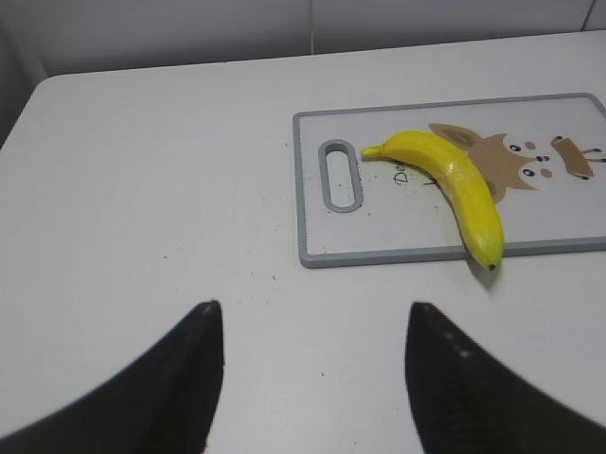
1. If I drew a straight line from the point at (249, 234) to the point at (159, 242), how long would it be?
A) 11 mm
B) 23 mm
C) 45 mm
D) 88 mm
D)
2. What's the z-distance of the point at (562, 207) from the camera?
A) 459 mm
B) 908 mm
A)
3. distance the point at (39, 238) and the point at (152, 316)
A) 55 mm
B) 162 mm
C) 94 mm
B)
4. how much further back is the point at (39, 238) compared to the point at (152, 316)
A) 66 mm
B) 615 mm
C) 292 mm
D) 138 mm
A)
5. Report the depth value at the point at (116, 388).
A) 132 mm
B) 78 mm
B)
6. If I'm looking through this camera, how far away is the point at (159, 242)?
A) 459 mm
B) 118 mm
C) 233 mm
A)
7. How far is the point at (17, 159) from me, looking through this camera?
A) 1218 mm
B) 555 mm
B)
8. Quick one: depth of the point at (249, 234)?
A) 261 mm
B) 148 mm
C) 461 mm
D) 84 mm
C)
